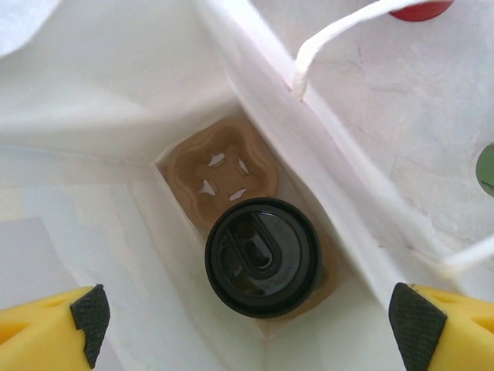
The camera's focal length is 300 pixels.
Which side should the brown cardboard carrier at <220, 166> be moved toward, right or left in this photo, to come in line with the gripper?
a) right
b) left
a
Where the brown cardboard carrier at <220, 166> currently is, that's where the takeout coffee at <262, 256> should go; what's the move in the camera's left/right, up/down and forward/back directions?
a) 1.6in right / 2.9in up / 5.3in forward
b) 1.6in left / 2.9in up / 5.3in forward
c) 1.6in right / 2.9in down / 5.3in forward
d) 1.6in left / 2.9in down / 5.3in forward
b
